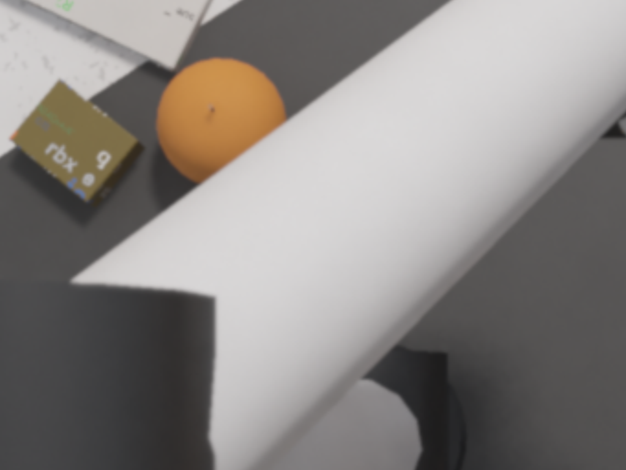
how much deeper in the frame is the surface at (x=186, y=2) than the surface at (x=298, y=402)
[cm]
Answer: 50.4 centimetres.
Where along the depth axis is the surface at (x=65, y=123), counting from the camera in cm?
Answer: 78.8 centimetres.
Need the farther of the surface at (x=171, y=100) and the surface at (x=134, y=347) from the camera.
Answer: The surface at (x=171, y=100).
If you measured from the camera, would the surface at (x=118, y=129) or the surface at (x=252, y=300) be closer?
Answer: The surface at (x=252, y=300).
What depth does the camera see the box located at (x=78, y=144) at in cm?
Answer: 78.6 centimetres.
